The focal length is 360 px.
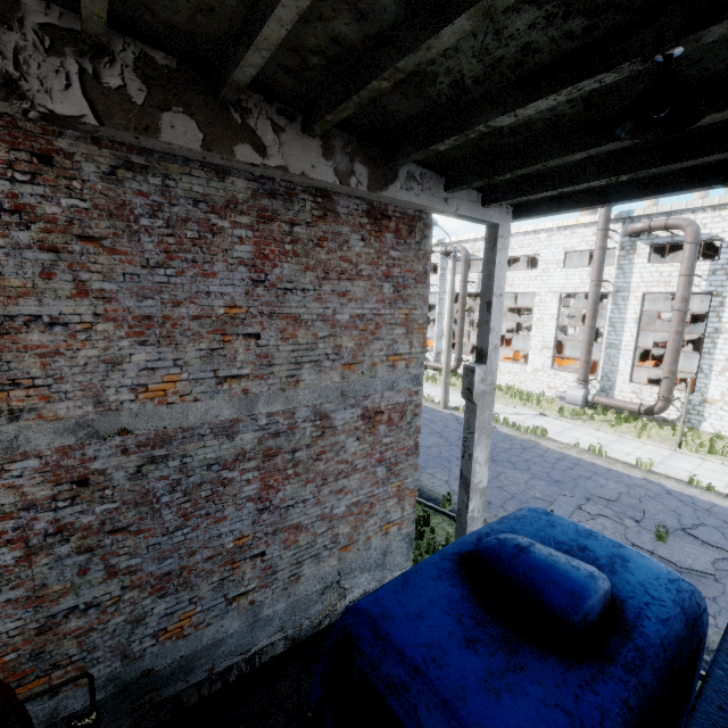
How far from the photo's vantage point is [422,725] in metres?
2.26

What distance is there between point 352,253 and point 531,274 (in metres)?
22.8

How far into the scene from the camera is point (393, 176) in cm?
529

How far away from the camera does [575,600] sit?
2650 millimetres

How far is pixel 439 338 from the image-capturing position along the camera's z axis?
32250mm

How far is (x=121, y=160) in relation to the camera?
13.2 ft

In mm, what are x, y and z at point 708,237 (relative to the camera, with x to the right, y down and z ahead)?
(16838, -6207, 17812)

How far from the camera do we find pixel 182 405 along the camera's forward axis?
479 cm

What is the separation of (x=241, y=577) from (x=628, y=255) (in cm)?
2431

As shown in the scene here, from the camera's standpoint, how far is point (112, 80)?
3293 millimetres

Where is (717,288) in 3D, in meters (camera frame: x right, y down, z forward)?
(17.18, -3.68, 17.70)

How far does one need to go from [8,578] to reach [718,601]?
12.3m

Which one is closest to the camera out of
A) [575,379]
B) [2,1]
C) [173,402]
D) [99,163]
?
[2,1]

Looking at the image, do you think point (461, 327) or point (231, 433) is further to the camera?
point (461, 327)

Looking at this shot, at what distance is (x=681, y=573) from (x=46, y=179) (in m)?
13.5

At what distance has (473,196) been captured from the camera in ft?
20.9

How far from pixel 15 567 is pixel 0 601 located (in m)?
0.38

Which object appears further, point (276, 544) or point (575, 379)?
point (575, 379)

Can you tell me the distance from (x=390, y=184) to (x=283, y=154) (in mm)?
1662

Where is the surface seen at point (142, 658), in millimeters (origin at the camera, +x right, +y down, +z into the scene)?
(-3032, 4030, 4988)

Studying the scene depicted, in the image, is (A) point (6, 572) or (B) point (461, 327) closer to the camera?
(A) point (6, 572)

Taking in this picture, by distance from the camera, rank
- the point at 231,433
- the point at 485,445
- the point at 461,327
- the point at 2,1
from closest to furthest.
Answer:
the point at 2,1 < the point at 231,433 < the point at 485,445 < the point at 461,327

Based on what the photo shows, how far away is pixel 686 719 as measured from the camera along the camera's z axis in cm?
213
